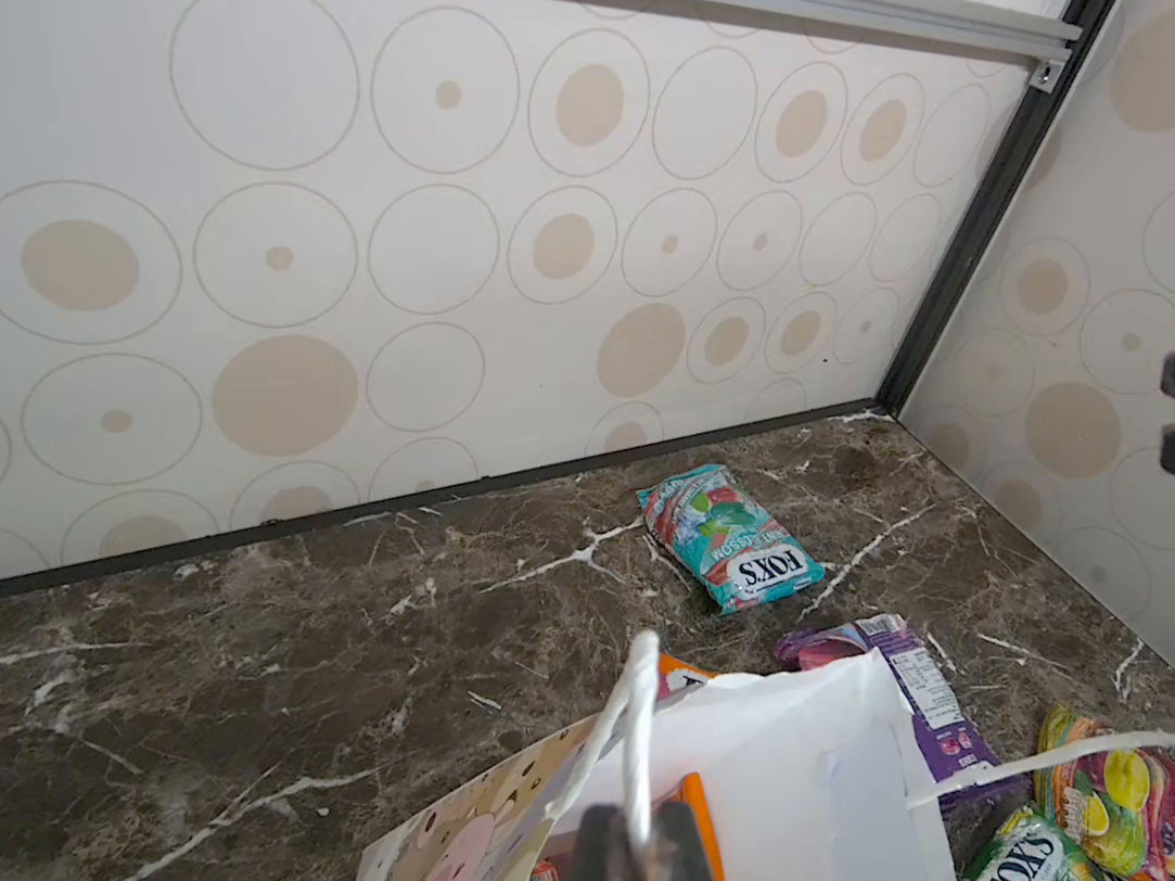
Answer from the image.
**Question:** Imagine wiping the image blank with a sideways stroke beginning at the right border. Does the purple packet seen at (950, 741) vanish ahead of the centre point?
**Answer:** Yes.

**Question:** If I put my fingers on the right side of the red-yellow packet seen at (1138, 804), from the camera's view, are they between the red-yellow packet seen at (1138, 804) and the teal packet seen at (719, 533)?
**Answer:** No.

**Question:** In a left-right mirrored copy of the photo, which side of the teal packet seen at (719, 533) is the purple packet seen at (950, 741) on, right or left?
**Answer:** Left.

